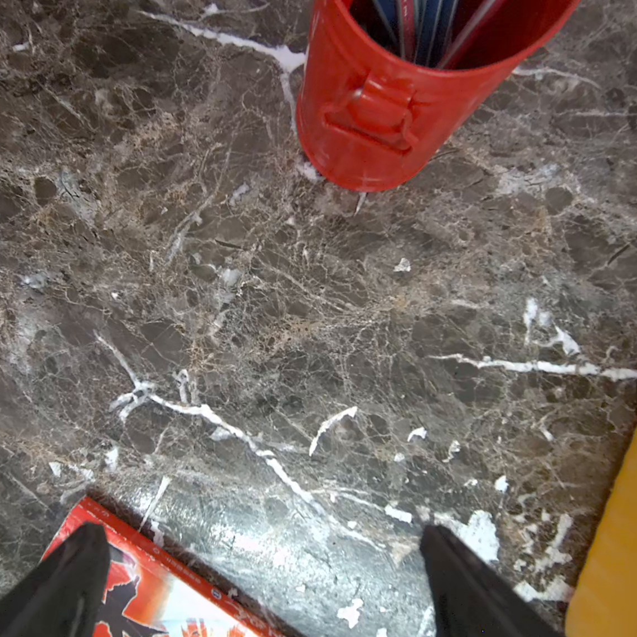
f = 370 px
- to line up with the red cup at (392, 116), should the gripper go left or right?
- Right.
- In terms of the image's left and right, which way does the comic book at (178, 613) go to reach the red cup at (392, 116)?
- Right.
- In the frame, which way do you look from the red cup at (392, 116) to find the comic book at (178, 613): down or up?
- Down.
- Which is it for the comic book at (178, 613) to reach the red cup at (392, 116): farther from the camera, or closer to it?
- Closer.
